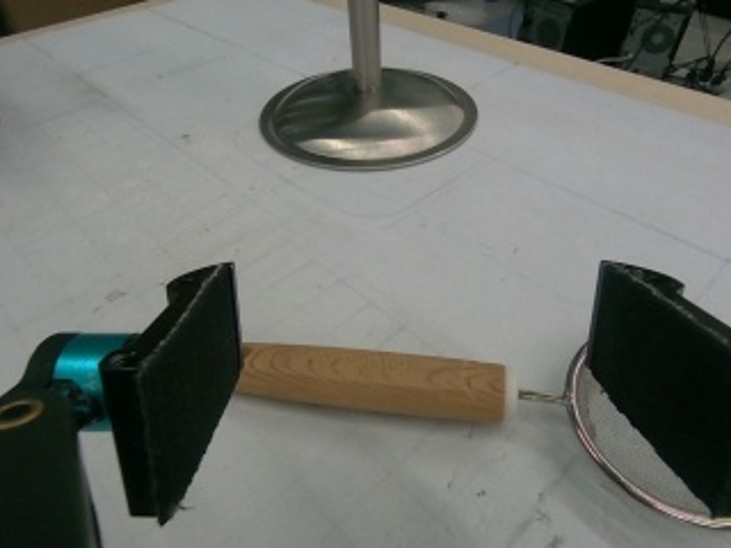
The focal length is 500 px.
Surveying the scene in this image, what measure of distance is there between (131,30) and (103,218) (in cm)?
32.7

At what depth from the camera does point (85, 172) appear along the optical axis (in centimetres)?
30.4

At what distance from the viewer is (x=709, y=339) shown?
72 mm

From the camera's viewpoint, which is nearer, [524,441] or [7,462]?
[7,462]

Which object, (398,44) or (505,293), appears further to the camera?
(398,44)

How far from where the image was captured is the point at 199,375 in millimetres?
83

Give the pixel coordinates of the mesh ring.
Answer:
(590,425)

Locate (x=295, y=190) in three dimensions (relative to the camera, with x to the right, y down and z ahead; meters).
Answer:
(-0.039, -0.047, 0.281)

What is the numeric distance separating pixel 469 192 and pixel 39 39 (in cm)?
47.5

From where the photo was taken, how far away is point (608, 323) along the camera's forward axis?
3.84 inches

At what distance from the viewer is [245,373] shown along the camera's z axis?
176 mm

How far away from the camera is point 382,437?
17.1 centimetres

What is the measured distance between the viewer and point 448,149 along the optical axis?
30.1 centimetres

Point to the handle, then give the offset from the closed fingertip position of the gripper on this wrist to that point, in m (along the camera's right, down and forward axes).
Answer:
[371, 380], offset (-0.006, 0.029, 0.053)

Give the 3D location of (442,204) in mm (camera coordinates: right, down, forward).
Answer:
(41, -37, 266)

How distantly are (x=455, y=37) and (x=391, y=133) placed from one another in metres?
0.19

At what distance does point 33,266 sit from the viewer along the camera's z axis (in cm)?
24.3

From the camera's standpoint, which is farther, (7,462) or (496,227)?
(496,227)

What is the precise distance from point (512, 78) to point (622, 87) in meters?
0.08
